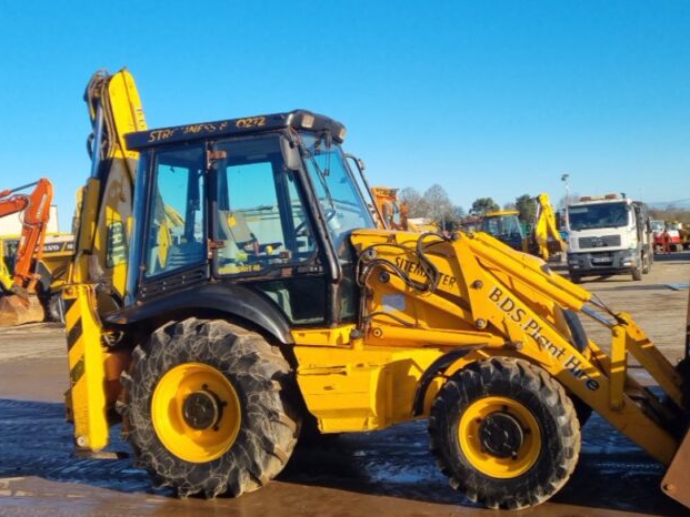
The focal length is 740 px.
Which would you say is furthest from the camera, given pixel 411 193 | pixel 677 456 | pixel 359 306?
pixel 411 193

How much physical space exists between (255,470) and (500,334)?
1819 millimetres

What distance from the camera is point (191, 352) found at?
16.4 ft

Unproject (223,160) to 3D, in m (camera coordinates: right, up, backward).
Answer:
(-0.85, 0.69, -5.25)

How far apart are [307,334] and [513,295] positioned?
1.38m

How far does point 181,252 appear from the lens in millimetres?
5394

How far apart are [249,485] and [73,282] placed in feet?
7.42

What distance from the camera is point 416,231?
6240 millimetres

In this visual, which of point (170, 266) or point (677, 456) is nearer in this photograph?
point (677, 456)

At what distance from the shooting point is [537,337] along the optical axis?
4.58 meters

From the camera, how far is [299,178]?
16.6 ft

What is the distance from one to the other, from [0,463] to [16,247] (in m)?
15.2

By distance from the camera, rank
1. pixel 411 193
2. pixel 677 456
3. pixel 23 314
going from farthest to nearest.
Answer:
pixel 411 193
pixel 23 314
pixel 677 456

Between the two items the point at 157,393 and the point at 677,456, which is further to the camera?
the point at 157,393

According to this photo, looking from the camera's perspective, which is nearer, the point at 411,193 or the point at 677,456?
the point at 677,456

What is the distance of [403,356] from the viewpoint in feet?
15.7

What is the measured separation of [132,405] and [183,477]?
0.61 metres

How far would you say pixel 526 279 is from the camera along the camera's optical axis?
4729mm

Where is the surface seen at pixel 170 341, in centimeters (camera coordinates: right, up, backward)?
(-118, -56, -505)

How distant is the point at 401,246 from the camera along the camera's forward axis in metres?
4.95

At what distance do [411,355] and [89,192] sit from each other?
3070mm

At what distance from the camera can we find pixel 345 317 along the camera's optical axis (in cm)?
500

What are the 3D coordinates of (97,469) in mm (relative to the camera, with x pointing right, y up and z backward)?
(-1982, -1694, -5995)
